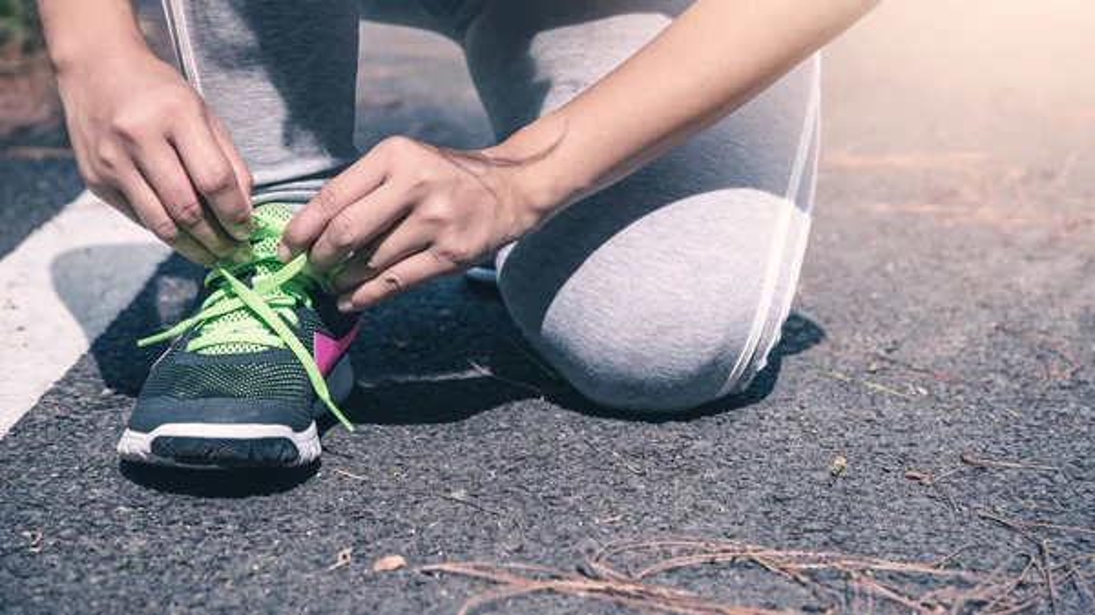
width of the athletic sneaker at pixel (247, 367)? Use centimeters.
10.0cm

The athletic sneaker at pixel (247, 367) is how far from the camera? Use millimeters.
824mm

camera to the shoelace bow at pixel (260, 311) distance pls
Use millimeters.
842mm

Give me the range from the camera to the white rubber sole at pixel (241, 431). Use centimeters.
78.5cm

